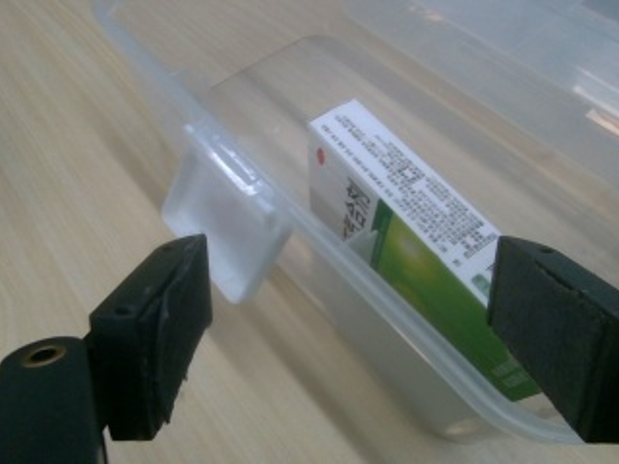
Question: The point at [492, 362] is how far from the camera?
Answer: 0.160 meters.

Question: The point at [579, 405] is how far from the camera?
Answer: 0.070 meters.

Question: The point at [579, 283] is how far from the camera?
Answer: 0.074 meters.

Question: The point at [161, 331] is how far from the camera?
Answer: 0.071 meters.

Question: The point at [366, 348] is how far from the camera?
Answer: 0.234 meters.

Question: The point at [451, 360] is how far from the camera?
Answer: 0.133 meters.

